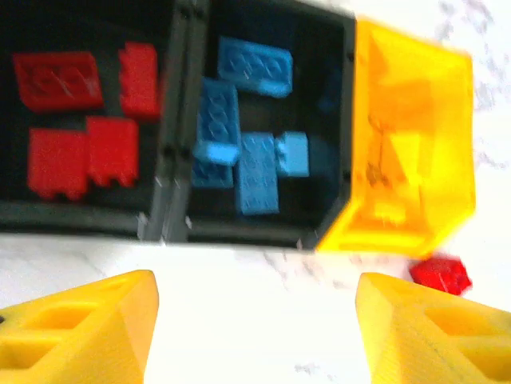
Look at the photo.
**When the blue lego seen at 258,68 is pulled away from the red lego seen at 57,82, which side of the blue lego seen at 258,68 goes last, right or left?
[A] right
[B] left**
[B] left

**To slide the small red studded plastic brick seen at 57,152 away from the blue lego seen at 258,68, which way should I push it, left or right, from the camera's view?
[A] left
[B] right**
[A] left

